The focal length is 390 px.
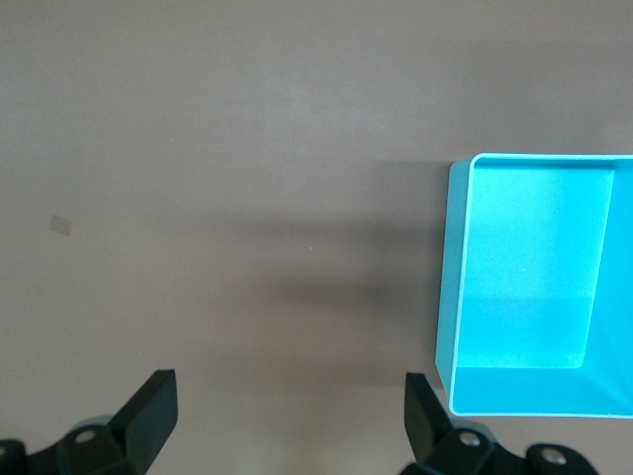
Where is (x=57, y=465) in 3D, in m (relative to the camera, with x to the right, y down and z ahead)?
(-0.065, 0.058, 0.098)

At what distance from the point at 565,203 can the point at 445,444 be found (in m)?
0.530

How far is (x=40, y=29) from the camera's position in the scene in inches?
19.80

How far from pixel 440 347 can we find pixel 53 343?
57.2cm

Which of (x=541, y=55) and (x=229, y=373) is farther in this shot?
(x=229, y=373)

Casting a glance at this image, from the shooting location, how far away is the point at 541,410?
1.560 ft

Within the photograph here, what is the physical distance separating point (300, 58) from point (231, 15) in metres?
0.102

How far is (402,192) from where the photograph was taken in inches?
20.86

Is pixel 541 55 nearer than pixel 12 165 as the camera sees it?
Yes

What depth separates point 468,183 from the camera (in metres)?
0.430

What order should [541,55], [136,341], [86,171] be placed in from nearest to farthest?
[541,55]
[86,171]
[136,341]

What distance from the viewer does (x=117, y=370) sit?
1.935ft

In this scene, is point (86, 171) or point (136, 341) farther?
point (136, 341)

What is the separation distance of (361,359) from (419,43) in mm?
442

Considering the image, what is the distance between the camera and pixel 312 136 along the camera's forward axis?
519 mm

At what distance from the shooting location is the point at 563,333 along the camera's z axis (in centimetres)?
55.9

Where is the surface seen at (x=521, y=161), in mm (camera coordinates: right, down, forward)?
(271, -100, 507)

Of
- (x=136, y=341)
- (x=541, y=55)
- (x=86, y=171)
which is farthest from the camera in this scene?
(x=136, y=341)

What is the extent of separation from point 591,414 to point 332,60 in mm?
548

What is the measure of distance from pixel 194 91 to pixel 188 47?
0.054 meters

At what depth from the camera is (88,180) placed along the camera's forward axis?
537mm

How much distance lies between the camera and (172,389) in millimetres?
145

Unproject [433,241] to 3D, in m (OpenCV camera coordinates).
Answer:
(0.163, 0.005, 0.541)
